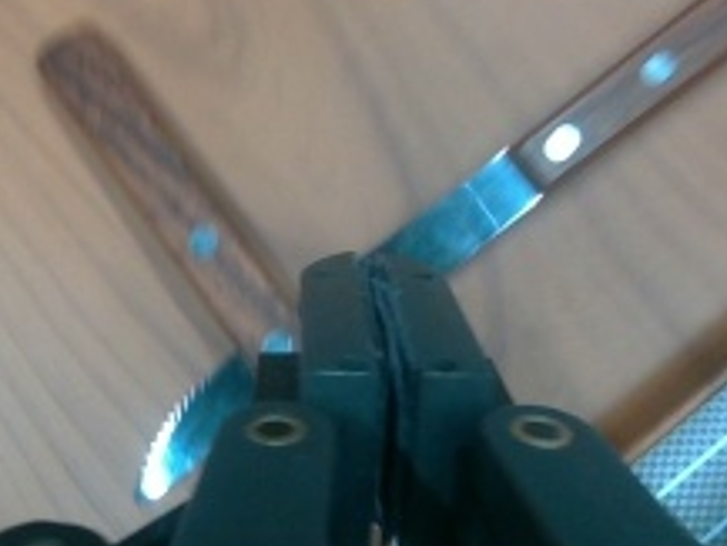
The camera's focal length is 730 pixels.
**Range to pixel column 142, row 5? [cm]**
Pixel column 142, row 5 sits about 17.0 cm away.

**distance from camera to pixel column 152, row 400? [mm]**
Maybe 154 mm.

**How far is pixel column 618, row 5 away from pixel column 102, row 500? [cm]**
That's roughly 16.1 cm.

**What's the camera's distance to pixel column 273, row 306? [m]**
I'd estimate 0.159 m.

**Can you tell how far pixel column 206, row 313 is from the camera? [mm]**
158 mm or so.

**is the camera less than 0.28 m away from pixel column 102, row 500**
yes

